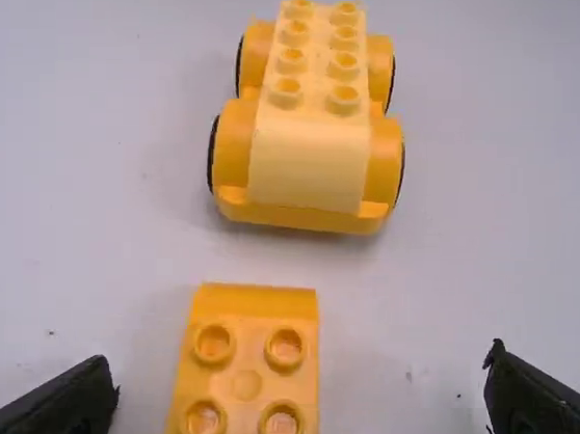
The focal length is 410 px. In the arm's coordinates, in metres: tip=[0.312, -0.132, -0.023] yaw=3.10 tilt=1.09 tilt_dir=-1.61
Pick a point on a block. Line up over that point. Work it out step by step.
Block: at (247, 383)
Spot straight below the gripper: (299, 376)
Error right in the picture: about -0.012 m
Error up in the picture: about -0.003 m
Picture right, in the arm's axes = (cos(yaw), sin(yaw)) = (cos(3.10), sin(3.10)) = (-0.999, 0.042)
Picture up, in the arm's axes = (-sin(yaw), cos(yaw)) = (-0.042, -0.999)
Move = error right * picture right + error up * picture up = -0.012 * (-0.999, 0.042) + (-0.003) * (-0.042, -0.999) = (0.012, 0.002) m
Target = tip + move = (0.312, -0.132) + (0.012, 0.002) = (0.324, -0.130) m
Length of the move = sqrt(0.012^2 + 0.002^2) = 0.012 m
Lined up before the move (within 0.02 m)? 0.012 < 0.02, so yes
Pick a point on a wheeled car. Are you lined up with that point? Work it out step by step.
Wheeled car: at (310, 163)
Spot straight below the gripper: (299, 376)
Error right in the picture: about 0.003 m
Error up in the picture: about 0.052 m
Picture right, in the arm's axes = (cos(yaw), sin(yaw)) = (cos(3.10), sin(3.10)) = (-0.999, 0.042)
Picture up, in the arm's axes = (-sin(yaw), cos(yaw)) = (-0.042, -0.999)
Move = error right * picture right + error up * picture up = 0.003 * (-0.999, 0.042) + 0.052 * (-0.042, -0.999) = (-0.005, -0.052) m
Target = tip + move = (0.312, -0.132) + (-0.005, -0.052) = (0.307, -0.184) m
Length of the move = sqrt((-0.005)^2 + (-0.052)^2) = 0.052 m
Lined up (within 0.02 m)? 0.052 >= 0.02, so no
